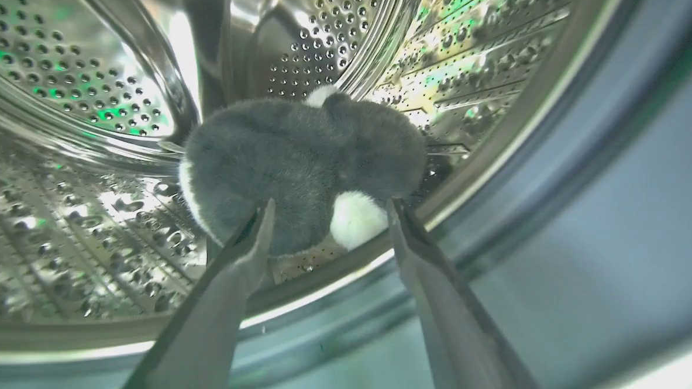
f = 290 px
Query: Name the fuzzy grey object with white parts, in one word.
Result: Plush
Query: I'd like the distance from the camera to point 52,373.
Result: Roughly 4.5 in
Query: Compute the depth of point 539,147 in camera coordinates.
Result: Roughly 4.9 in
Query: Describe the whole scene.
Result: A grey and white plush toy lies inside the shiny, perforated metal drum of a washing machine. Two grey gripper fingers reach in from the bottom of the view, and the rim of the drum opening curves around on the right and below.
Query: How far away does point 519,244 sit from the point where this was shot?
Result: Roughly 4.8 in
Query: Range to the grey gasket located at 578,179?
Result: Roughly 4.4 in
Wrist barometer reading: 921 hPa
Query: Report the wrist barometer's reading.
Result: 921 hPa
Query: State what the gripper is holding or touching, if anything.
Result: The gripper's fingers are open and don't appear to be holding anything.
